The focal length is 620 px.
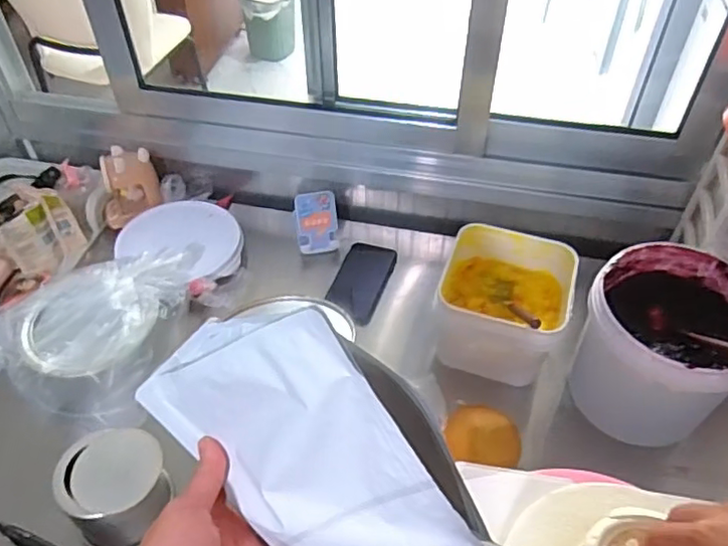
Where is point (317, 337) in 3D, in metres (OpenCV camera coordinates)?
(-0.022, 0.031, 0.294)

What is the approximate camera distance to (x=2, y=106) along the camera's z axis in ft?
3.494

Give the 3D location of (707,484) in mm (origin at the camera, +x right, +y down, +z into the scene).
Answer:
(430, 265, 770)

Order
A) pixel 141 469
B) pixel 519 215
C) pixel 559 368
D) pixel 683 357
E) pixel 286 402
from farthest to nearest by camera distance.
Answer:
1. pixel 519 215
2. pixel 559 368
3. pixel 683 357
4. pixel 141 469
5. pixel 286 402

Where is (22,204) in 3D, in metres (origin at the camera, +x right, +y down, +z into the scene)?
(-0.540, -0.108, 0.977)

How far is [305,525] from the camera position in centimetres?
36.7

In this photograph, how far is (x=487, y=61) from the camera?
832 mm

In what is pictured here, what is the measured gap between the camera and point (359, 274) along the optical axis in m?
0.969

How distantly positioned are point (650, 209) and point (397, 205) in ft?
1.299

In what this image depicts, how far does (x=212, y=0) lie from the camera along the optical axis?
2.680 meters

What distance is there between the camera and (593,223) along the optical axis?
0.978 metres

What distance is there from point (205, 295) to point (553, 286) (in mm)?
502

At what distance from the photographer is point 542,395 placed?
920 mm

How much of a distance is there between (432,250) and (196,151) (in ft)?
1.502

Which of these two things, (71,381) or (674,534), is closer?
(674,534)

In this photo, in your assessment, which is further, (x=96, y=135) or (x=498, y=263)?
(x=96, y=135)

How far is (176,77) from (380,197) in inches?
70.04

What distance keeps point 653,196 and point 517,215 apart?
0.233 m

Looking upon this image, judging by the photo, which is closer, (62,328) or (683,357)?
(683,357)

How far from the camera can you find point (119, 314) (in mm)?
810

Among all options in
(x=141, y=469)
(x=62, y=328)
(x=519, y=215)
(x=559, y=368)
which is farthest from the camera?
(x=519, y=215)

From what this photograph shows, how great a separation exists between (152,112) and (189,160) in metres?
0.106

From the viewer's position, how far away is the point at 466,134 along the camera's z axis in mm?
917
